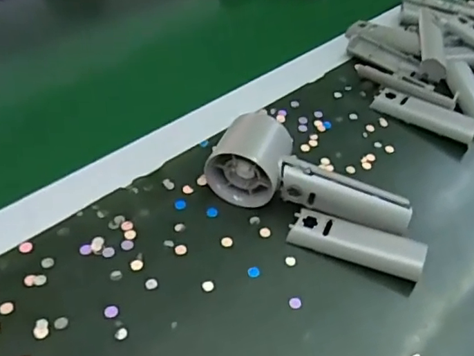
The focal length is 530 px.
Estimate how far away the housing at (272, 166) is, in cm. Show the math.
Edge pixels: (228, 127), (402, 234)
Actual span ≈ 16.3 cm
Span in the image = √((402 - 228)² + (234 - 127)²) = 204 px
Distance from the camera = focal length × actual span / span in the image = 530 × 16.3 / 204 = 42.3 cm
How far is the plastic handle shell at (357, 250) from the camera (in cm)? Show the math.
Edge pixels: (290, 225), (423, 266)
Actual span ≈ 10.6 cm
Span in the image = √((423 - 290)² + (266 - 225)²) = 139 px
Distance from the camera = focal length × actual span / span in the image = 530 × 10.6 / 139 = 40.4 cm
